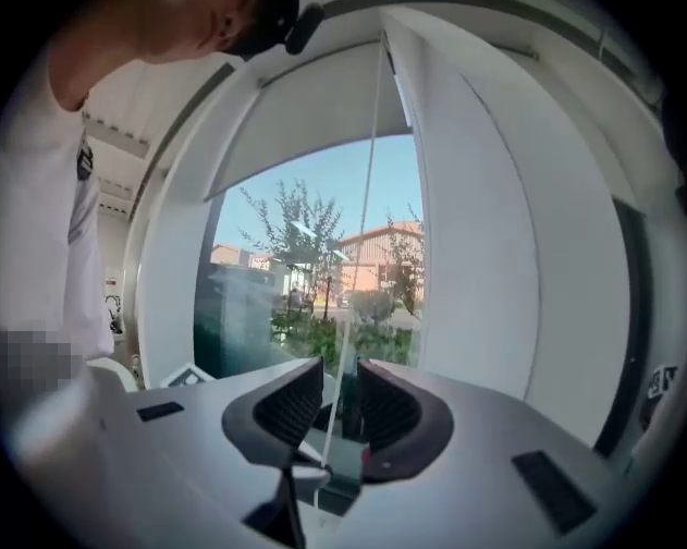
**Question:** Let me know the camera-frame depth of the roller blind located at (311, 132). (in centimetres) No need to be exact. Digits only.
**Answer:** 39

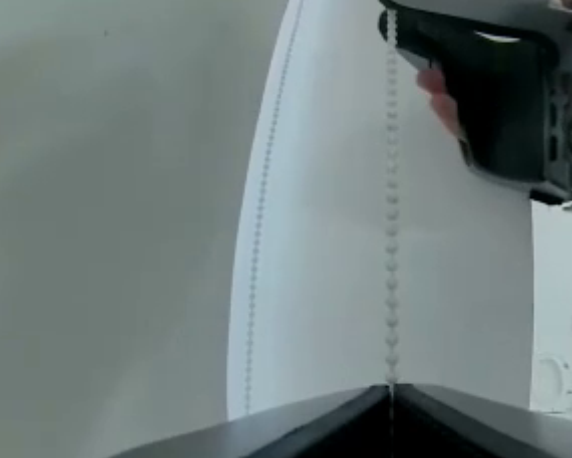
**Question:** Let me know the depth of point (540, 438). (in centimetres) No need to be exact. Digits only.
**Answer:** 4

